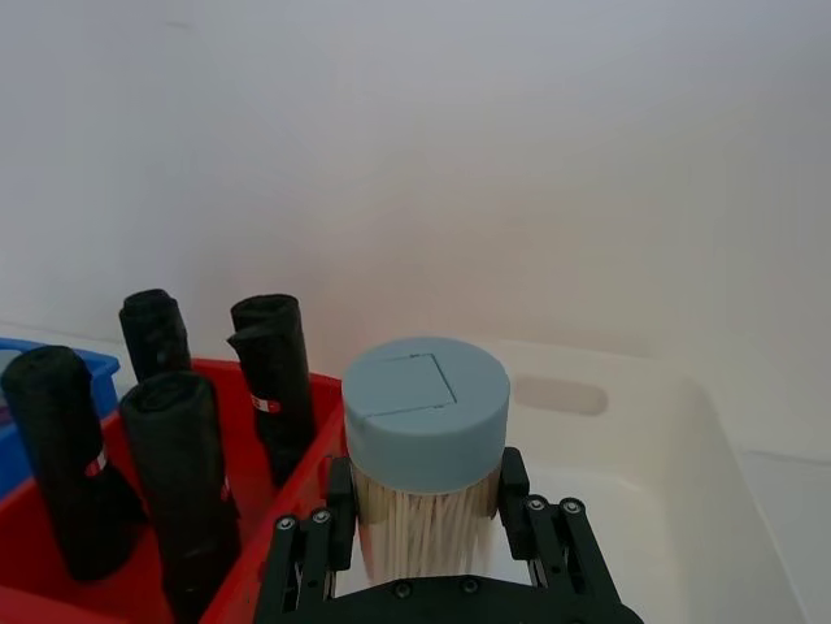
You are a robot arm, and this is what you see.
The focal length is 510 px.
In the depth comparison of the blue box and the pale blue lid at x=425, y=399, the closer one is the pale blue lid.
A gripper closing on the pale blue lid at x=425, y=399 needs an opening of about 41mm.
